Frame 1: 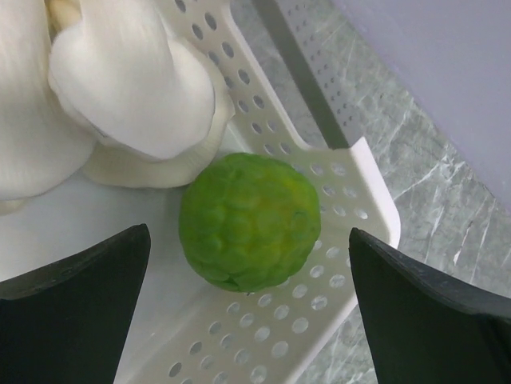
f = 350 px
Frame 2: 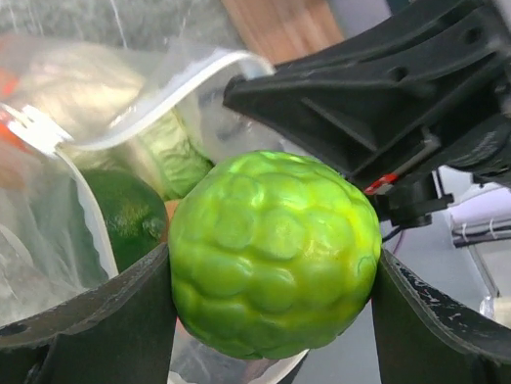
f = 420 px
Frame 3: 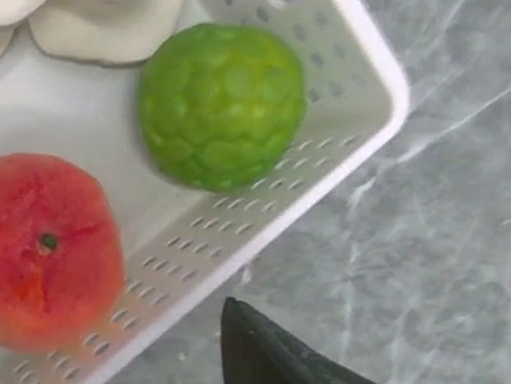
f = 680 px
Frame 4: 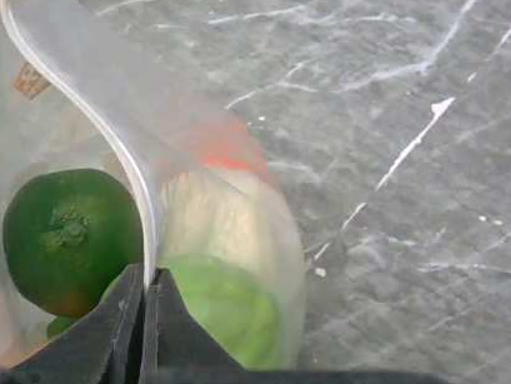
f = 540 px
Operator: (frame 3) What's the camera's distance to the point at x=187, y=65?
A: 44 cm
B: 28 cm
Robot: B
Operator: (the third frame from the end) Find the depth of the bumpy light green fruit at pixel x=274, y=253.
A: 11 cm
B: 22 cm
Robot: A
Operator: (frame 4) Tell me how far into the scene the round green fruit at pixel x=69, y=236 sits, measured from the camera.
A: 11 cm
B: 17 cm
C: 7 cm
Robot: B
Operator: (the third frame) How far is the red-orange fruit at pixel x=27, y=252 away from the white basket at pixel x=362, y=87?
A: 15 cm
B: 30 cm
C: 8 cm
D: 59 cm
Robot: A
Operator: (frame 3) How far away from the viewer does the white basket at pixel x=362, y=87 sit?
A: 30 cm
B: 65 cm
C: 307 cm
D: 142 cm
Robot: A
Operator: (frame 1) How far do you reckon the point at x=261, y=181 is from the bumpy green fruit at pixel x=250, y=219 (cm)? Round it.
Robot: 2 cm
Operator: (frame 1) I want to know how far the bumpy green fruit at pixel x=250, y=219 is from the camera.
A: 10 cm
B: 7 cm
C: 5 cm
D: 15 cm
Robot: D
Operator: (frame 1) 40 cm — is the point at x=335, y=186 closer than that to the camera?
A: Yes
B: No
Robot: A
